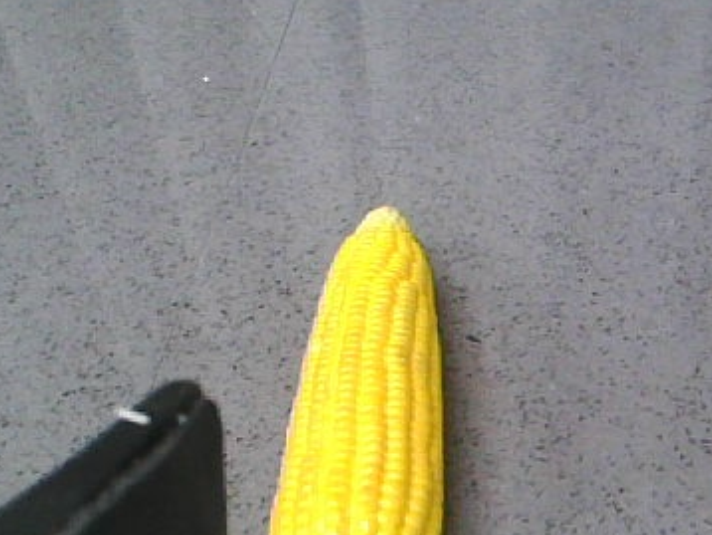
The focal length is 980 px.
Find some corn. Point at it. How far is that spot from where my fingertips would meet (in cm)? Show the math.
Where the fingertips would meet: pixel (516, 444), depth ≈ 11.7 cm
Corn: pixel (370, 420), depth ≈ 30.2 cm
Ahead = object depth - fingertip depth = 30.2 - 11.7 = 18.5 cm
Right of the fingertips ≈ -4.0 cm
Down from the fingertips ≈ 4.3 cm
Total distance = √(ahead² + right² + down²) = √(18.5² + (-4.0)² + 4.3²) = 19.4 cm
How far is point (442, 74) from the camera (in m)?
0.575
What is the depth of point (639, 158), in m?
0.499
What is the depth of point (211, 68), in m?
0.586
